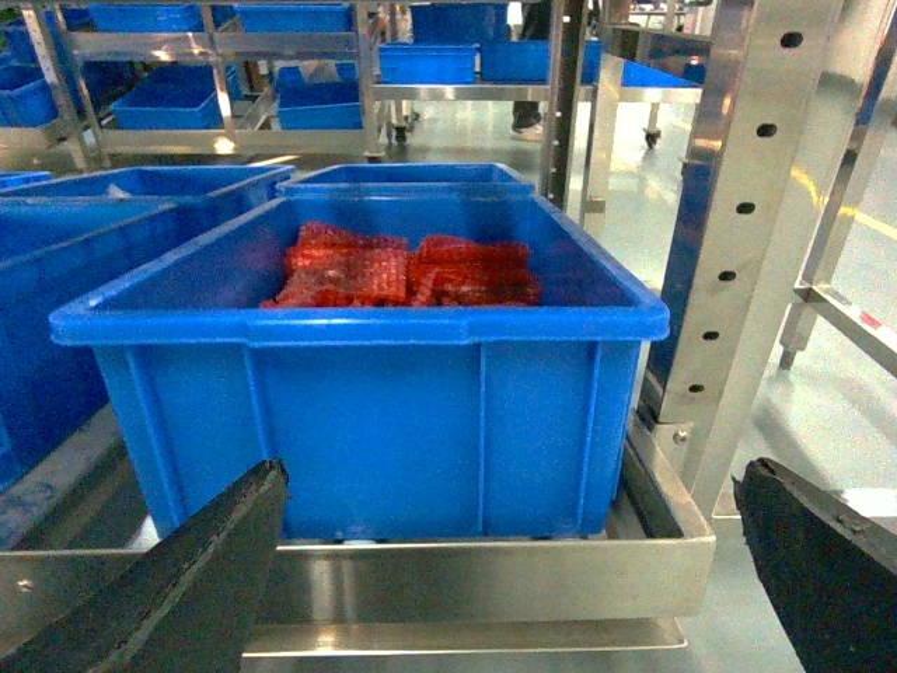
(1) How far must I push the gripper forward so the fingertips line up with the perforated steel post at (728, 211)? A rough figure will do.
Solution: 30 centimetres
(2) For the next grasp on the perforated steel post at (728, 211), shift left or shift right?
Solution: Right
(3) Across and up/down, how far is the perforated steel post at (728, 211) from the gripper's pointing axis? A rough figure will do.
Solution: 17 centimetres right; 4 centimetres down
